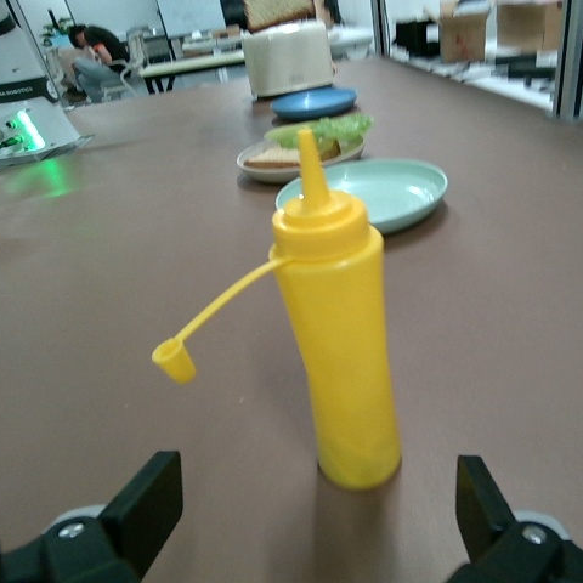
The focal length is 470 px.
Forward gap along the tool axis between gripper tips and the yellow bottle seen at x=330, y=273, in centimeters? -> Around 1.7 centimeters to go.
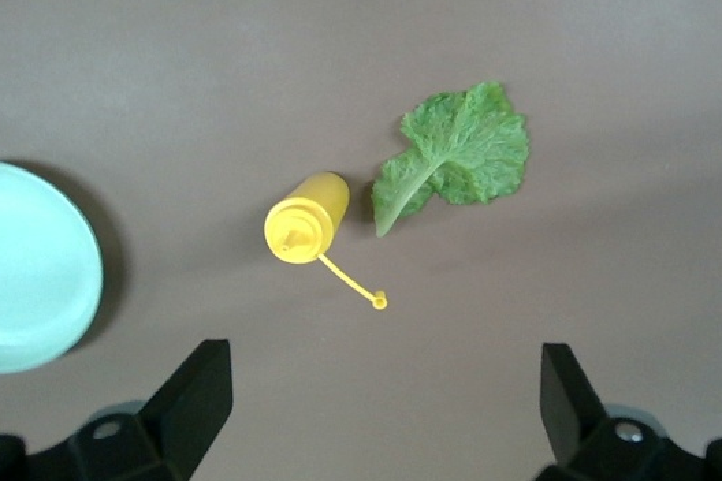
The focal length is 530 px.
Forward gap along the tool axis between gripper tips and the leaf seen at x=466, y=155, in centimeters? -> Around 32.9 centimeters to go.
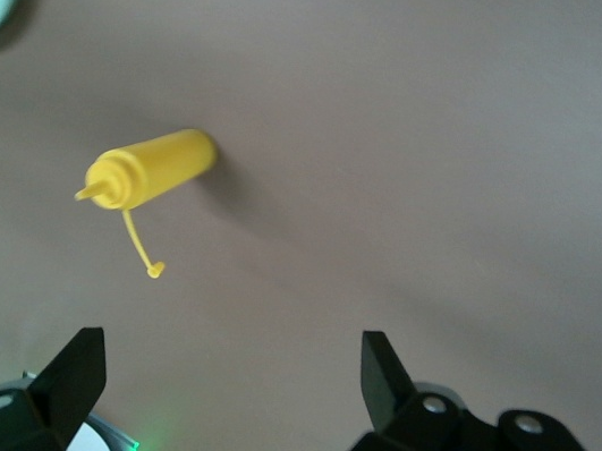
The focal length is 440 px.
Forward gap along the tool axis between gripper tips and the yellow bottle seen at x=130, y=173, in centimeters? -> Around 17.1 centimeters to go.
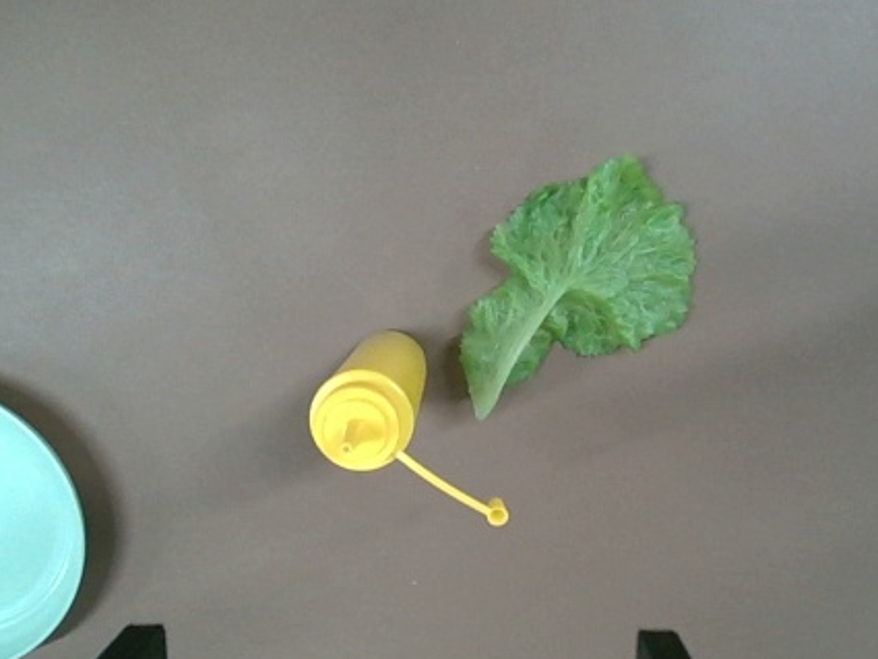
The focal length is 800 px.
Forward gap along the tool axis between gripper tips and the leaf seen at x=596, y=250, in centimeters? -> Around 31.7 centimeters to go.
